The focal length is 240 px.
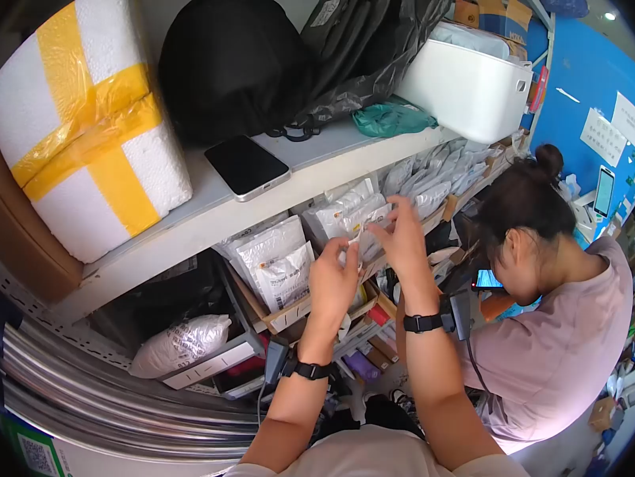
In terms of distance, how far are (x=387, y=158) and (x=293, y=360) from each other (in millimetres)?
329

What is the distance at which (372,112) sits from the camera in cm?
28.9

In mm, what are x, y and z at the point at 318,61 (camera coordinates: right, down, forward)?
(1, -290, 325)

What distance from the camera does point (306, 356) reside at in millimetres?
325

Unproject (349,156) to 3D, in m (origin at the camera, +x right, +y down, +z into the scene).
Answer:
(0.041, -0.108, 0.307)

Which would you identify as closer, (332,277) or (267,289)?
(332,277)

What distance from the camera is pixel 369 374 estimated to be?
3.868 feet

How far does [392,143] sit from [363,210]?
0.424ft

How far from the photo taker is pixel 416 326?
31.5cm

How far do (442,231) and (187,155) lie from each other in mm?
758

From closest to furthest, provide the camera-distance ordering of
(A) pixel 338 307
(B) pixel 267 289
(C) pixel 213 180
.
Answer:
(C) pixel 213 180 < (A) pixel 338 307 < (B) pixel 267 289

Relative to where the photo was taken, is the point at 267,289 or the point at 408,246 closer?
the point at 408,246

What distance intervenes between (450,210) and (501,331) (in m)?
0.373

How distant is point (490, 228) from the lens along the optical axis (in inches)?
14.74

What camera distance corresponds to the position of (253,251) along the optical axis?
0.376m

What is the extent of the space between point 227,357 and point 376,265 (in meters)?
0.328

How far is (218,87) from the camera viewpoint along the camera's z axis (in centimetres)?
26.0

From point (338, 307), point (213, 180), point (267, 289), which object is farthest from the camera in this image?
point (267, 289)

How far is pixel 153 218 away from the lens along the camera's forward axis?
23.3cm

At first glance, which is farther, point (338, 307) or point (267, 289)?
point (267, 289)

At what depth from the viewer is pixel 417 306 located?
0.322 metres

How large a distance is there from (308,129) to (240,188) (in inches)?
5.99

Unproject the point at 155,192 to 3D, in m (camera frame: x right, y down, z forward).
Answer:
(-0.175, -0.049, 0.218)
